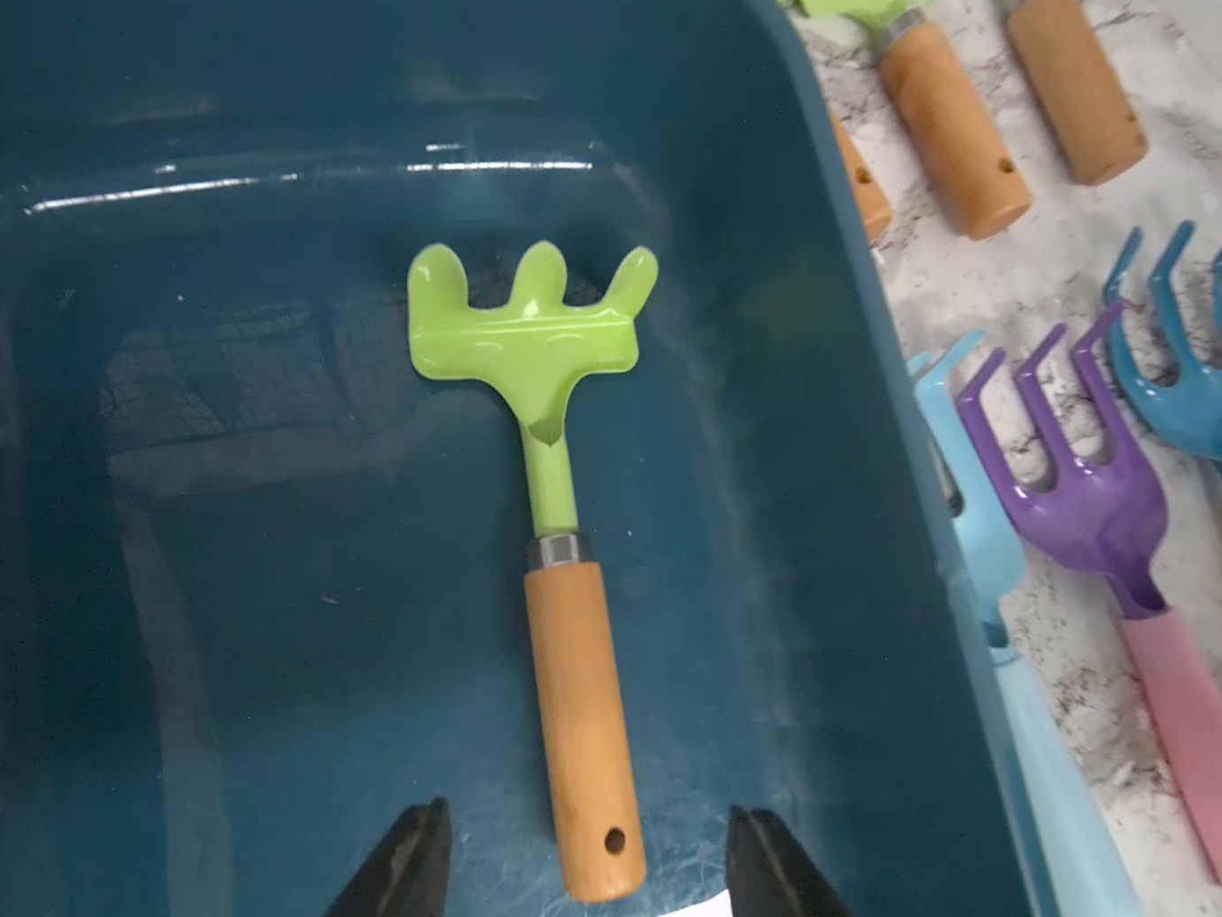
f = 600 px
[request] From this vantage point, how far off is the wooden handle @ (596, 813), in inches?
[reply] About 6.2 inches
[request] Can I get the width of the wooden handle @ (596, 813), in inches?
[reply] About 0.9 inches
